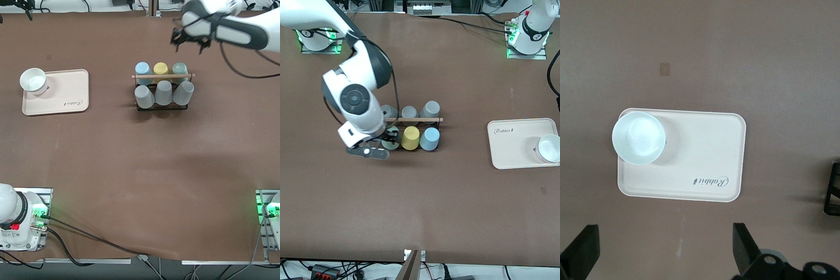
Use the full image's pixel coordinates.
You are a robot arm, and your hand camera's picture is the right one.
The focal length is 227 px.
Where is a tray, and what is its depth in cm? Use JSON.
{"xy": [714, 145], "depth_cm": 55.3}
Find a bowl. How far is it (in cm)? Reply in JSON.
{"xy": [638, 138], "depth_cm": 54.3}
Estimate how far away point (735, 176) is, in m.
0.562
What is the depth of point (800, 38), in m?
0.512
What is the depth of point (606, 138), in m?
0.563
